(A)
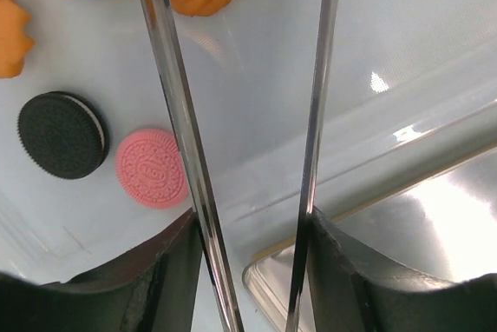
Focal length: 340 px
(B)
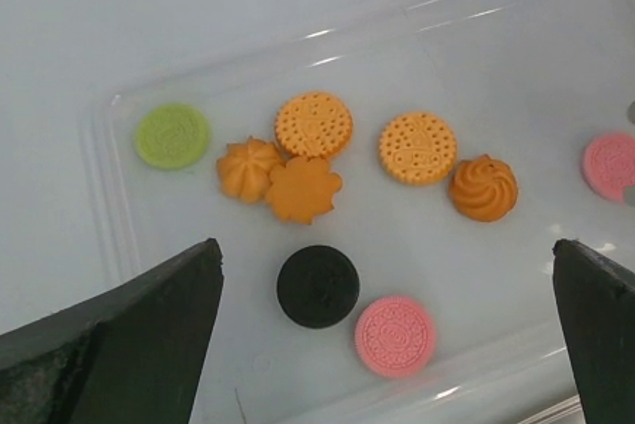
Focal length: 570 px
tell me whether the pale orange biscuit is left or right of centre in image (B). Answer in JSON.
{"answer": "right"}
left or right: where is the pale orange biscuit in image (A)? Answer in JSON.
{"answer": "left"}
